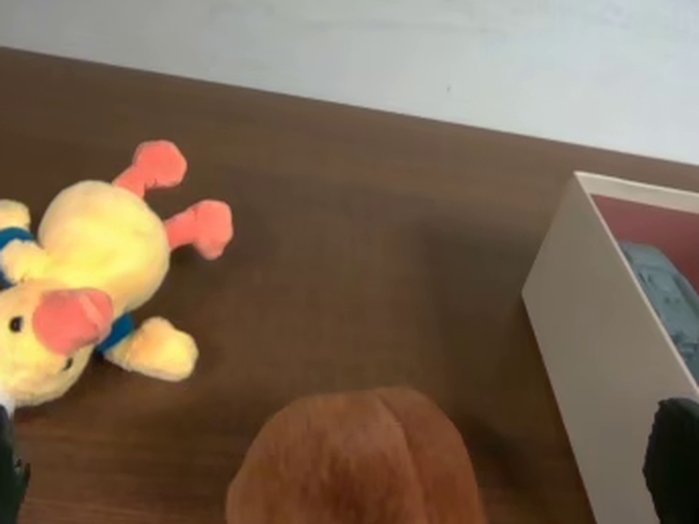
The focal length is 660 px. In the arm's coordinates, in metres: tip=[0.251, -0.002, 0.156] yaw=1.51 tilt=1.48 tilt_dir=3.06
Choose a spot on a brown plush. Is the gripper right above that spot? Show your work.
Brown plush: at (354, 494)
Spot straight below the gripper: below the picture
Error right in the picture ~ 0.022 m
Error up in the picture ~ 0.053 m
Picture right, in the arm's axes = (cos(yaw), sin(yaw)) = (cos(1.51), sin(1.51)) = (0.061, 0.998)
Picture up, in the arm's axes = (-sin(yaw), cos(yaw)) = (-0.998, 0.061)
Move = error right * picture right + error up * picture up = 0.022 * (0.061, 0.998) + 0.053 * (-0.998, 0.061) = (-0.052, 0.025) m
New position = tip + move = (0.251, -0.002) + (-0.052, 0.025) = (0.199, 0.023) m
Length of the move = sqrt((-0.052)**2 + 0.025**2) = 0.058 m
Lined up (within 0.02 m)? 0.058 >= 0.02, so no
